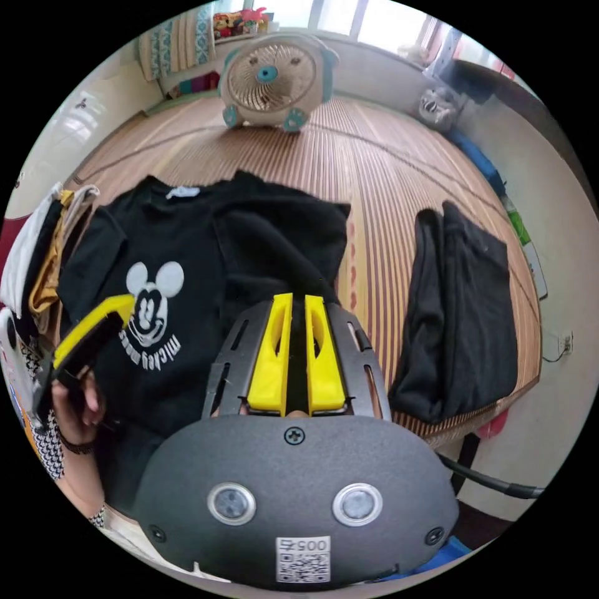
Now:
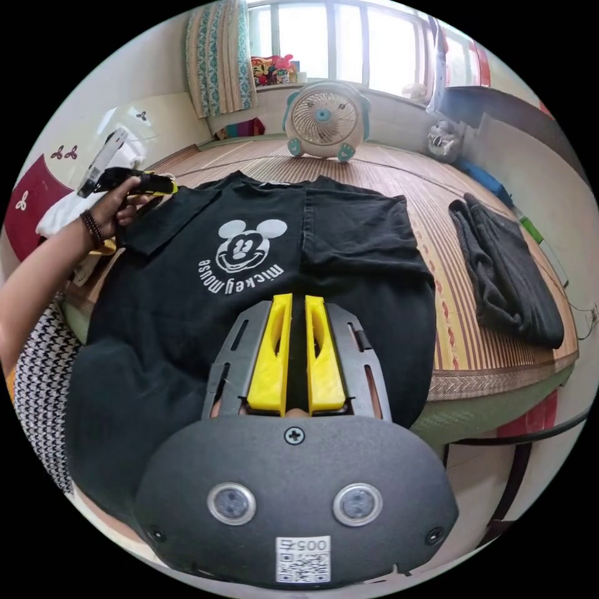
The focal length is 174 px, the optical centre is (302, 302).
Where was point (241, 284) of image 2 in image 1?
[150, 360]
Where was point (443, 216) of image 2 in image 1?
[404, 228]
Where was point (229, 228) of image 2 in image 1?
[134, 278]
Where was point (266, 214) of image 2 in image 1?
[166, 254]
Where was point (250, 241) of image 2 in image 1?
[151, 302]
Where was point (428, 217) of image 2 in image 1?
[380, 233]
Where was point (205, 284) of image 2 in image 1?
[127, 353]
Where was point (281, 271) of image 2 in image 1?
[178, 348]
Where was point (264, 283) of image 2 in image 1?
[166, 362]
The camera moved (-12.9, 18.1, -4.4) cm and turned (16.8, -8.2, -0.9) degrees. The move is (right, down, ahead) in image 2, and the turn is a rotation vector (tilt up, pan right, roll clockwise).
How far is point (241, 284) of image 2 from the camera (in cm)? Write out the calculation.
Same point in image 1: (150, 360)
Lens distortion: too large to triangulate
Estimated depth ≈ 25.4 cm
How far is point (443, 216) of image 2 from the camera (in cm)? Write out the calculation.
Same point in image 1: (404, 228)
Lens distortion: too large to triangulate
Estimated depth ≈ 35.2 cm
